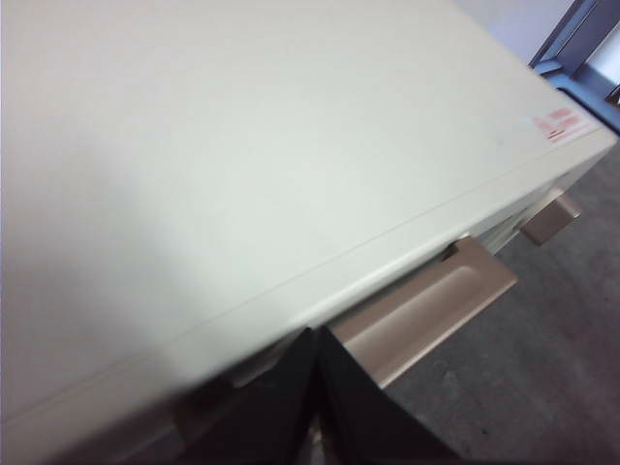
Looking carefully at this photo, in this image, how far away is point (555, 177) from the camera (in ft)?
0.678

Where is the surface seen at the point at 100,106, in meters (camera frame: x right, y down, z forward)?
(-0.073, -0.043, 0.149)

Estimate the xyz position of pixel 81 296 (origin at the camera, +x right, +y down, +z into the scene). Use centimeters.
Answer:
(-5.9, 1.6, 11.2)

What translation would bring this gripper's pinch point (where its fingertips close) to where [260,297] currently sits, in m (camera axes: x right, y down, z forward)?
(-0.017, -0.011, 0.001)

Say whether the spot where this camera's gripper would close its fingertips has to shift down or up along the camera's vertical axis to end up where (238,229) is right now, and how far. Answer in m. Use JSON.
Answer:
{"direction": "up", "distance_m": 0.031}

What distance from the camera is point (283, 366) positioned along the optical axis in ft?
0.318

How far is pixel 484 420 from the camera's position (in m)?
0.355

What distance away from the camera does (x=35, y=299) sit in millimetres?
109

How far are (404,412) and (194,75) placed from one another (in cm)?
14.6

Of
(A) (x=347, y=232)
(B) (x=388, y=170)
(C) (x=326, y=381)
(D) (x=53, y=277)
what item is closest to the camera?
(C) (x=326, y=381)

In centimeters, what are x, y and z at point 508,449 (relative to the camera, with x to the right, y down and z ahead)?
(14.9, 16.9, 34.7)

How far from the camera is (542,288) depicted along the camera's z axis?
18.60 inches

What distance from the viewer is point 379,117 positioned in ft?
0.627

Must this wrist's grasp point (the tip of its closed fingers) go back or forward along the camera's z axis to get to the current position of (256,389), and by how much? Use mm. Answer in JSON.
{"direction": "back", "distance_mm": 35}

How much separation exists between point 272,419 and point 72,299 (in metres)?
0.065

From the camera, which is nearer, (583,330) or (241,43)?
(241,43)

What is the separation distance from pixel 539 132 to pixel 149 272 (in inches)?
7.89

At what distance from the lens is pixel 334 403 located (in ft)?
0.270

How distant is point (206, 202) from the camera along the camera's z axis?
0.138 metres

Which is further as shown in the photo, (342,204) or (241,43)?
(241,43)

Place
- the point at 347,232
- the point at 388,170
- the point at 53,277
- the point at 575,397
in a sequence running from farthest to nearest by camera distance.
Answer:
the point at 575,397
the point at 388,170
the point at 347,232
the point at 53,277

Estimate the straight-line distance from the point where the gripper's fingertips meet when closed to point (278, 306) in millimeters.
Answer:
15

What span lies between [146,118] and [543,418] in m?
0.387

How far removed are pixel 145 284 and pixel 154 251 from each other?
0.010 meters

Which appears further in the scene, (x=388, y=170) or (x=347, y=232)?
(x=388, y=170)

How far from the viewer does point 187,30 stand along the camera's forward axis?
18.6 centimetres
